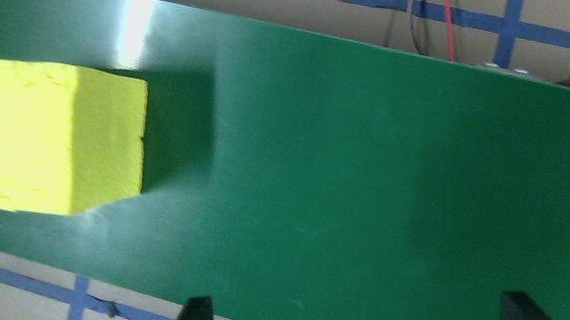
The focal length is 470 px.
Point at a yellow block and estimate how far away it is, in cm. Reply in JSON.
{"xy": [66, 124], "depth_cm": 19.0}
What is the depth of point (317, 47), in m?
0.23
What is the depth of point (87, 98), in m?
0.20
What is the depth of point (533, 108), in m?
0.22
